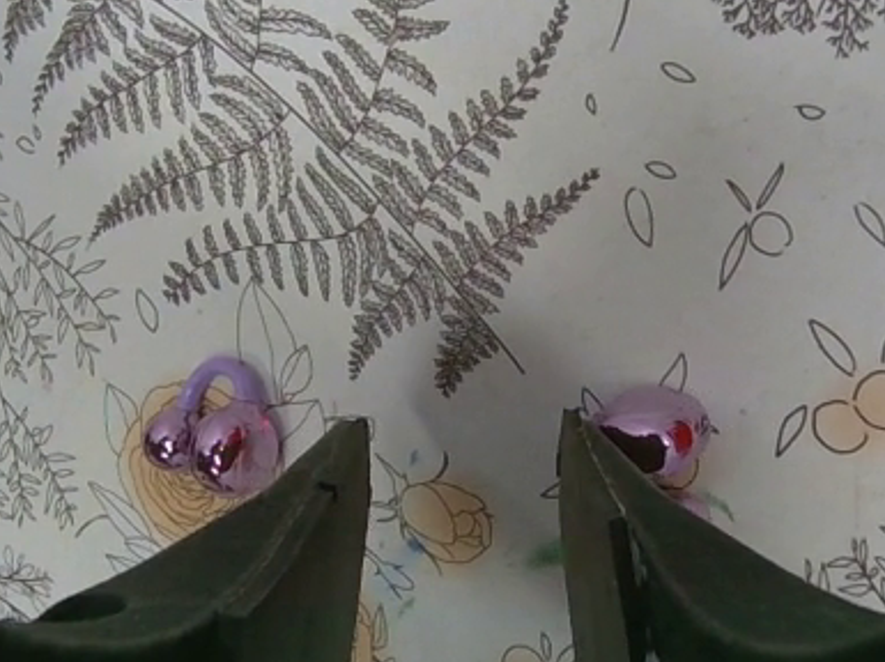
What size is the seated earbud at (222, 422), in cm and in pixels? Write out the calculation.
True span ~ 2.3 cm
Edges: (200, 476), (246, 366)
Span in the image = sqrt((246 - 200)**2 + (476 - 366)**2) = 119 px
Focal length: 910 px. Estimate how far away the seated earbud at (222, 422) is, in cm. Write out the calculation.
Depth = focal length * true span / span in the image = 910 * 2.3 / 119 = 17.6 cm
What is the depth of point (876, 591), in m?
0.15
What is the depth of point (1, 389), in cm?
21.0
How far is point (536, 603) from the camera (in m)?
0.17
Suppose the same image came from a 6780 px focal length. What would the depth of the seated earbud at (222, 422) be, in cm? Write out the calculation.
Depth = focal length * true span / span in the image = 6780 * 2.3 / 119 = 131.0 cm
